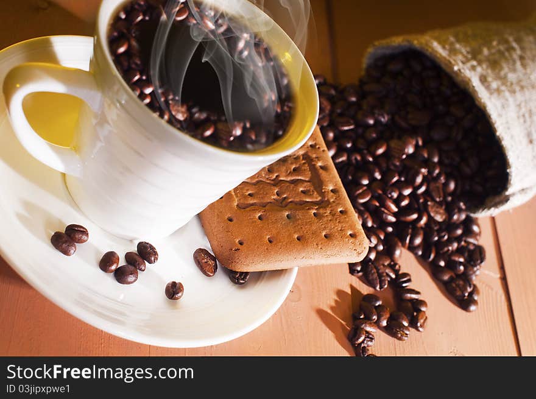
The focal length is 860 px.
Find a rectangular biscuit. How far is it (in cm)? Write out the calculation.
Location: (287, 215)
Endpoints: (208, 236), (349, 200)
Span in the image = √((349 − 208)² + (236 − 200)²) = 146 px
Actual span ≈ 6.0 cm
Distance from the camera = focal length × actual span / span in the image = 860 × 6.0 / 146 = 35.3 cm
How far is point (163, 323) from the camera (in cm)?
31.6
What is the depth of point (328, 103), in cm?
43.1
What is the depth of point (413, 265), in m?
0.414
